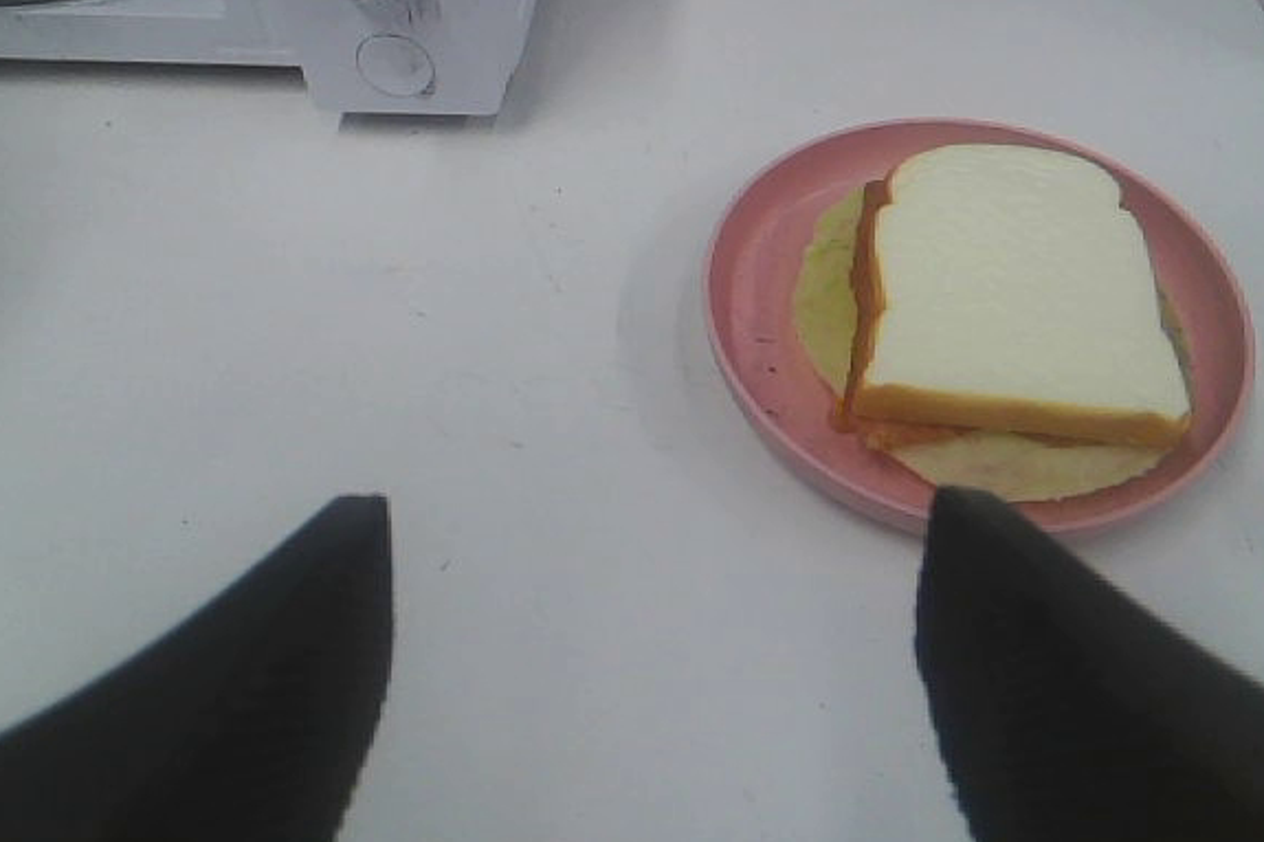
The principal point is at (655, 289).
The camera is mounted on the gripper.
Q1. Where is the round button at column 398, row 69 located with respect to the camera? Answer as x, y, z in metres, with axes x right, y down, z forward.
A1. -0.119, -0.101, 0.515

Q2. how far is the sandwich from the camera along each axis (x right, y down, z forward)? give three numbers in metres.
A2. 0.117, 0.009, 0.397

